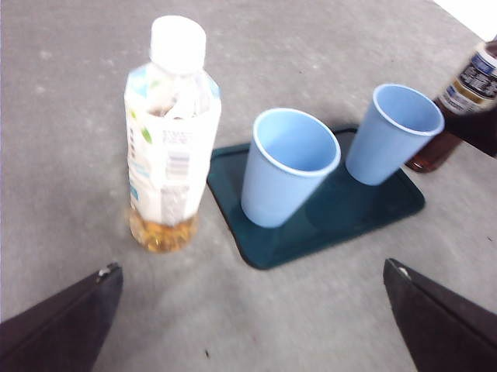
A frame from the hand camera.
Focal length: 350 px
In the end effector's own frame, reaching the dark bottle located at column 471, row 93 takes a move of 0.245 metres to the right, 0.030 metres up and 0.307 metres forward.
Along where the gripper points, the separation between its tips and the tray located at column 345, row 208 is 0.290 metres.
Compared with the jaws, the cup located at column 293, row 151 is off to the right.
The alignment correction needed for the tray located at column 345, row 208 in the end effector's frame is 0.112 metres to the right and 0.106 metres down.
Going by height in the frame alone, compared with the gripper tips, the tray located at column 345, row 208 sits higher.
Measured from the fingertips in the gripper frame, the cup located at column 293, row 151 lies 0.041 metres to the right, 0.025 metres down and 0.257 metres forward.
